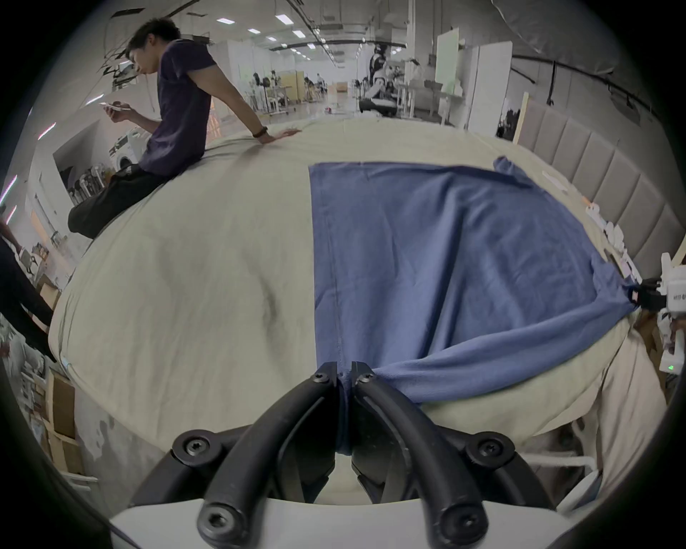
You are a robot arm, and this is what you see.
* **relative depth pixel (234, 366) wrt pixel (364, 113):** -95.8 in.
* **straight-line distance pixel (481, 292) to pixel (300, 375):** 7.3 in.
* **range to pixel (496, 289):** 7.0 in.
